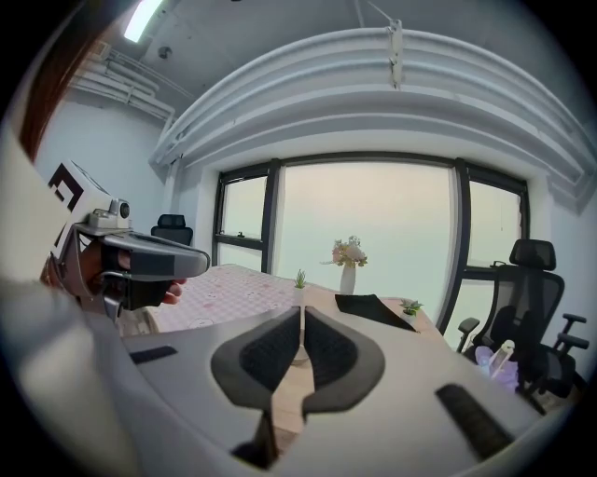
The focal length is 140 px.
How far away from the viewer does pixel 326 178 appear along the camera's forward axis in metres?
1.215

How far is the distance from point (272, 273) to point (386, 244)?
1110mm

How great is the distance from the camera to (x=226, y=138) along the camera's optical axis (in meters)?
1.242

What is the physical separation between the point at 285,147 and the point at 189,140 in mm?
1142

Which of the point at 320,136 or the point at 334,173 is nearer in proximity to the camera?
the point at 320,136

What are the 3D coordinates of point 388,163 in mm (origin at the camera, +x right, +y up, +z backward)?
(725, 630, -996)

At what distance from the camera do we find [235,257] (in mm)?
1632

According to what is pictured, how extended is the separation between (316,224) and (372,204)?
513 millimetres

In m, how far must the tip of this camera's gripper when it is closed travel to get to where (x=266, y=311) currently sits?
0.508

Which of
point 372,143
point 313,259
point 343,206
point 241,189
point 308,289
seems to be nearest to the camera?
point 308,289

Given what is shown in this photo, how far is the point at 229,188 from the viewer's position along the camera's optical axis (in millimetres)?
1703

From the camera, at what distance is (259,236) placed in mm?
1514

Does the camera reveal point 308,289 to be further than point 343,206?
No

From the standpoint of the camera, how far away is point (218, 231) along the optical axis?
5.742 ft

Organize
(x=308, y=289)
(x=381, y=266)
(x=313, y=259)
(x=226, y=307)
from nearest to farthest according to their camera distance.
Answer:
1. (x=226, y=307)
2. (x=308, y=289)
3. (x=381, y=266)
4. (x=313, y=259)

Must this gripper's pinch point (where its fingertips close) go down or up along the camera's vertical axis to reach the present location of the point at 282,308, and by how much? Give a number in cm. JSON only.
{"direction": "down", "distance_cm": 25.2}

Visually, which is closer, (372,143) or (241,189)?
(372,143)

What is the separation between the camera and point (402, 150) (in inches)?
33.93

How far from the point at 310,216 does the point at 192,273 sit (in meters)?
1.207

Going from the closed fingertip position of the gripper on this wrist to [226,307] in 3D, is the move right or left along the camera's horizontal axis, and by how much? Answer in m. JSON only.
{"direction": "left", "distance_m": 0.309}

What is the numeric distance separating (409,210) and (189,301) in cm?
150.5

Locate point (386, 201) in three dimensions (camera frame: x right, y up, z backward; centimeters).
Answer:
(68.1, 29.4, -102.1)

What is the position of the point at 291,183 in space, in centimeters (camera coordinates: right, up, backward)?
(-11.1, 54.6, -136.1)

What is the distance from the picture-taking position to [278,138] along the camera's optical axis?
3.318ft

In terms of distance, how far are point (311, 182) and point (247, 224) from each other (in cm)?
87.4

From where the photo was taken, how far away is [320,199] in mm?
1246

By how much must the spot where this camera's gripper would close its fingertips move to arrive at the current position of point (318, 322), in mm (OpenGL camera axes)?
(18, -6, 18)
